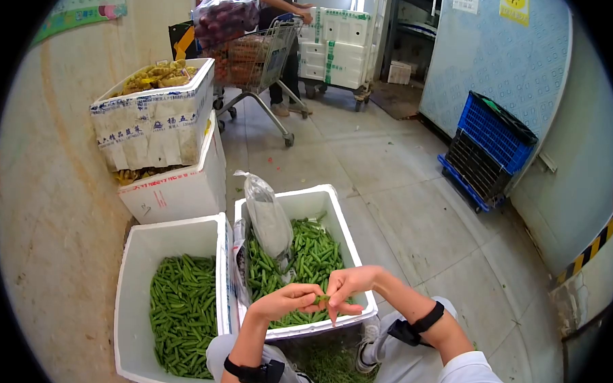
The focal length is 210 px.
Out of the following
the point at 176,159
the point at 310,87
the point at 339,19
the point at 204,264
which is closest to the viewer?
the point at 176,159

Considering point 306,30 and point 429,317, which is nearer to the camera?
point 429,317

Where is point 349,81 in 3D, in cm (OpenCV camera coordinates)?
(38.3, -100.6, 169.7)

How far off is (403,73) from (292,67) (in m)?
2.00

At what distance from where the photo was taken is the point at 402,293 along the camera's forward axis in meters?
0.31

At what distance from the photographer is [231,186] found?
1199mm

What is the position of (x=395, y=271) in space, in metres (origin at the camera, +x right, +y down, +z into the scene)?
(0.405, 0.365, 0.844)

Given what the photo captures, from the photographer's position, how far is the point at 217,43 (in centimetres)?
108.1

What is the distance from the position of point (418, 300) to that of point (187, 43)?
141.7 cm

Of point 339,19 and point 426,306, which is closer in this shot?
point 426,306

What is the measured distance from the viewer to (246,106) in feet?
6.68

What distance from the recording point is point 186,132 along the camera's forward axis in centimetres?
59.2

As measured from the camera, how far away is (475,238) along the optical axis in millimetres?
951

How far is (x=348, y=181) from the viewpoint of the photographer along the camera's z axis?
48.99 inches

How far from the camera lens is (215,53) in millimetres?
1142

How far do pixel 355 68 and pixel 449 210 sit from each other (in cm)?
140.8

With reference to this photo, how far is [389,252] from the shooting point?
3.047 feet

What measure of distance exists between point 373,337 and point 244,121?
188.6 centimetres

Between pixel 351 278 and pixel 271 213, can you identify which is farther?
pixel 271 213

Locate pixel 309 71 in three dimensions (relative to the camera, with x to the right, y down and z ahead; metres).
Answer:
(0.025, -1.196, 1.832)

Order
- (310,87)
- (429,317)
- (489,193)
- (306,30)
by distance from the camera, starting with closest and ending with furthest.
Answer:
(429,317)
(489,193)
(306,30)
(310,87)

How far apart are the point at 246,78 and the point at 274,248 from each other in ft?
3.68

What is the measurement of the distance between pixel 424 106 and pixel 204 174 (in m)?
2.07
